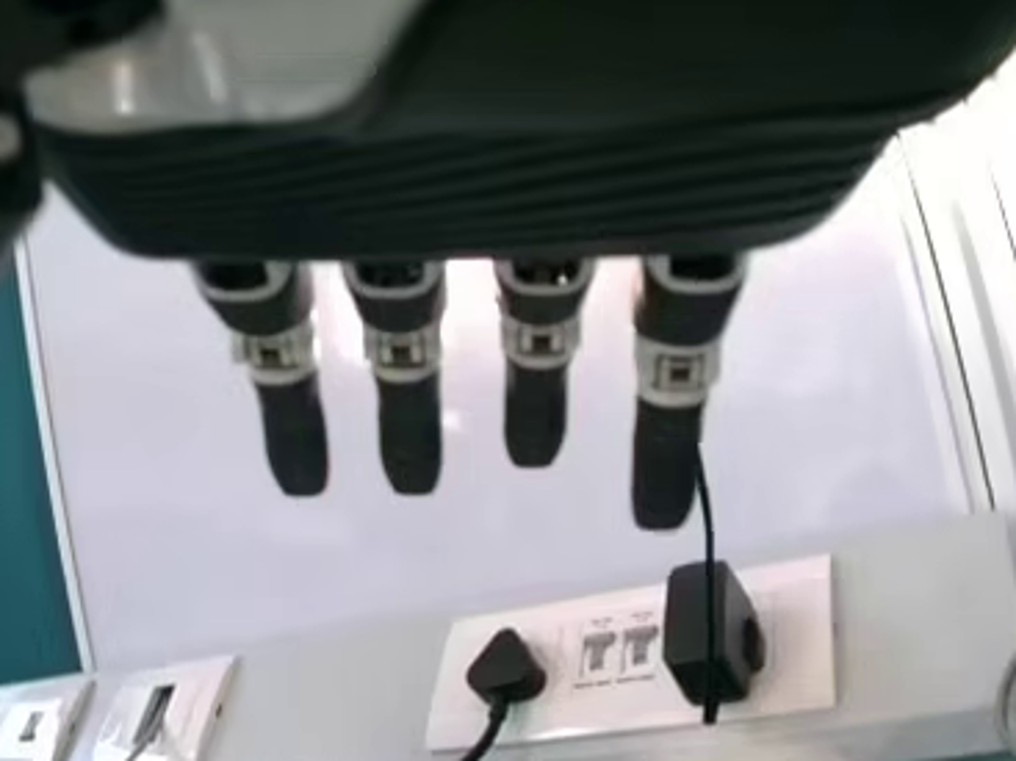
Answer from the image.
A grasp on the black plug located at (x=508, y=676) requires a jaw opening of about 3.8 cm.
Looking through the camera, the black plug located at (x=508, y=676) is about 53.1 cm away.
